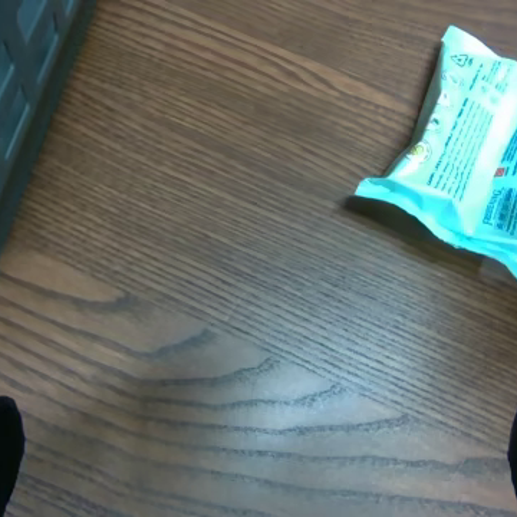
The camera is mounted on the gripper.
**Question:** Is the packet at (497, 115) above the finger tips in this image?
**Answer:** yes

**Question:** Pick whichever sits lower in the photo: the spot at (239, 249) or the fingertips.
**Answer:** the fingertips

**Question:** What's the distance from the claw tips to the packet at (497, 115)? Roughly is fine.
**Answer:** about 21 centimetres

